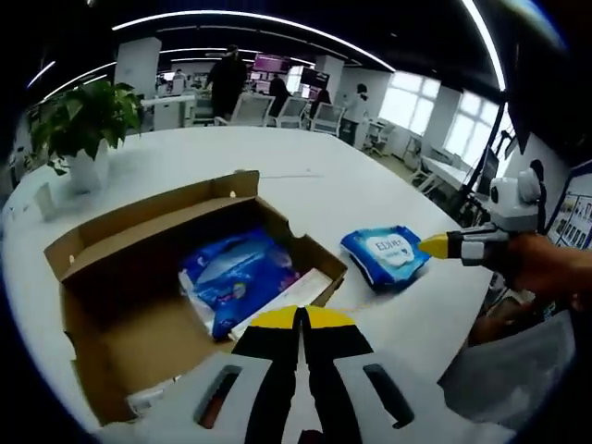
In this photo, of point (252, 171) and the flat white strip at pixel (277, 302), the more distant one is point (252, 171).
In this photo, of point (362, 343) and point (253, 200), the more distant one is point (253, 200).
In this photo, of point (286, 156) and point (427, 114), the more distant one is point (427, 114).
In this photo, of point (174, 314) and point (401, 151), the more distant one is point (401, 151).
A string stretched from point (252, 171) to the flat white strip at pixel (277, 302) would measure eighteen centimetres.
